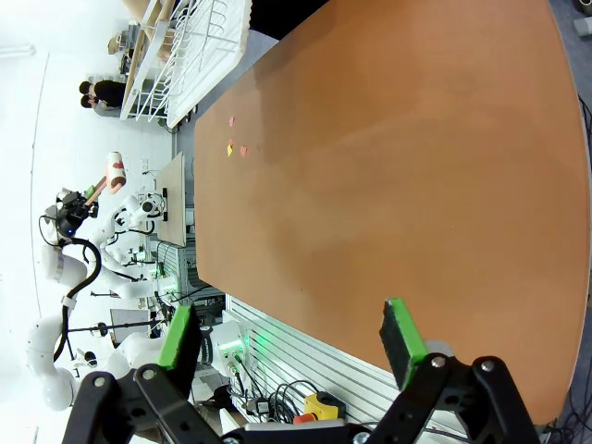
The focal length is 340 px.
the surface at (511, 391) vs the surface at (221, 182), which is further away The surface at (221, 182).
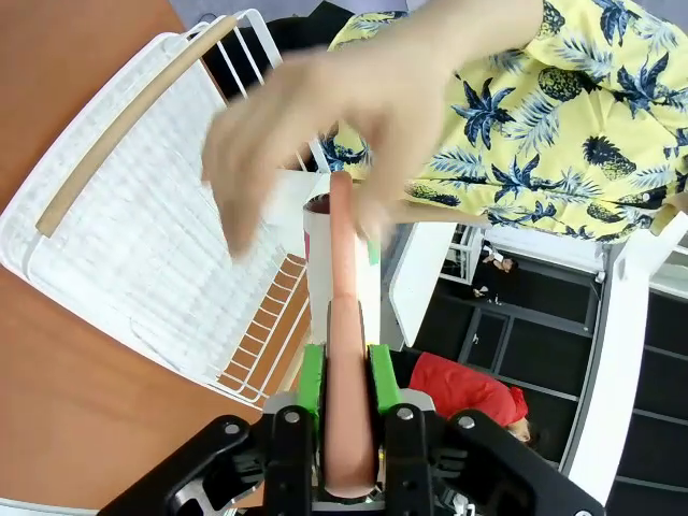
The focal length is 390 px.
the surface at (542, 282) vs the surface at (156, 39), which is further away The surface at (542, 282).
